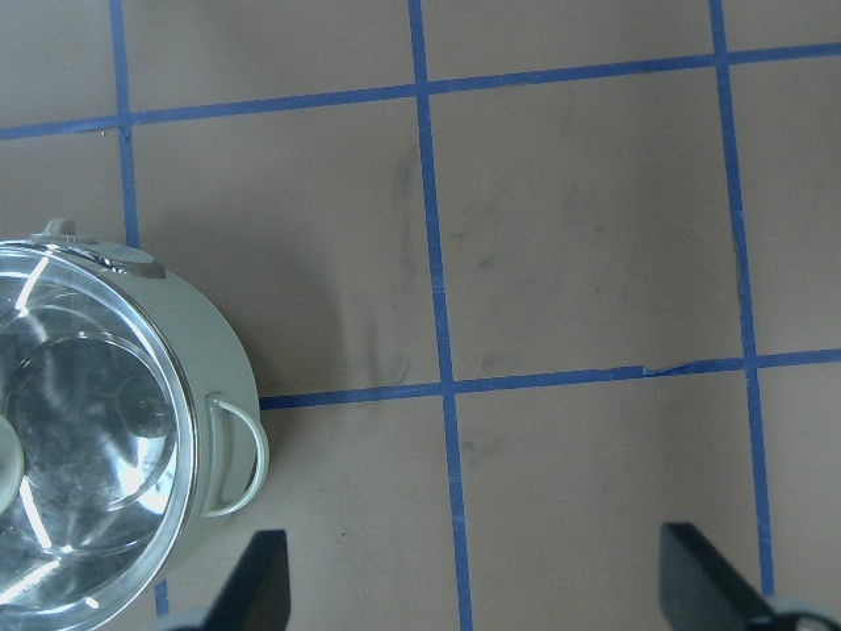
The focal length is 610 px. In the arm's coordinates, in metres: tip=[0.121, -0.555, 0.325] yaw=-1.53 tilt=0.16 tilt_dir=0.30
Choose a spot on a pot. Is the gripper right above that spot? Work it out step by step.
Pot: pixel (133, 437)
Where the gripper would land: (457, 412)
Gap right in the image ≈ -0.240 m
Gap up in the image ≈ -0.011 m
Image right, in the arm's axes = (cos(yaw), sin(yaw)) = (cos(-1.53), sin(-1.53)) = (0.041, -0.999)
Image up, in the arm's axes = (-sin(yaw), cos(yaw)) = (0.999, 0.041)
Move = gap right × image right + gap up × image up = -0.240 × (0.041, -0.999) + (-0.011) × (0.999, 0.041) = (-0.021, 0.239) m
Goal = tip + move = (0.121, -0.555) + (-0.021, 0.239) = (0.100, -0.316) m
Length of the move = √((-0.021)² + 0.239²) = 0.240 m
Lined up (within 0.02 m)? 0.240 ≥ 0.02, so no
